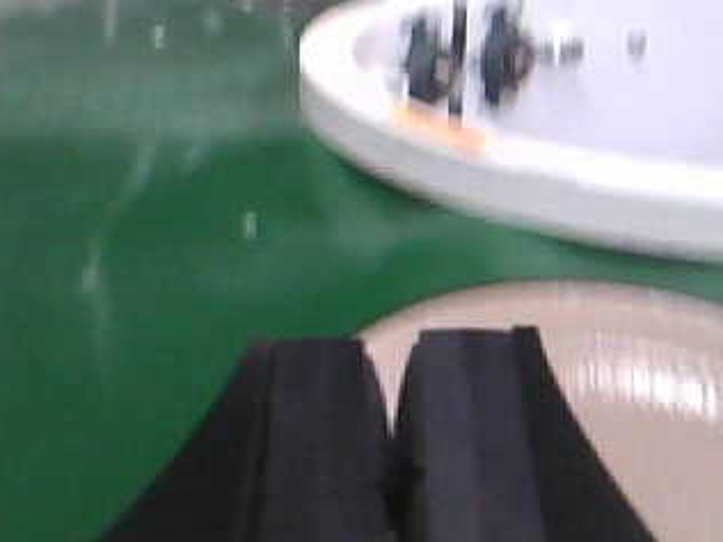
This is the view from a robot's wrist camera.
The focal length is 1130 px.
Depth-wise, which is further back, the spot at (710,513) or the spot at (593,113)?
spot at (593,113)

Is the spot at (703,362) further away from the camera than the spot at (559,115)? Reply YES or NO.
NO.

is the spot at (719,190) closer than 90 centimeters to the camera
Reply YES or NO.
YES.

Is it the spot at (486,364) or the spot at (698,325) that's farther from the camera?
spot at (698,325)

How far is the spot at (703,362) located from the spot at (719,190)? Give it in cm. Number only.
18.5

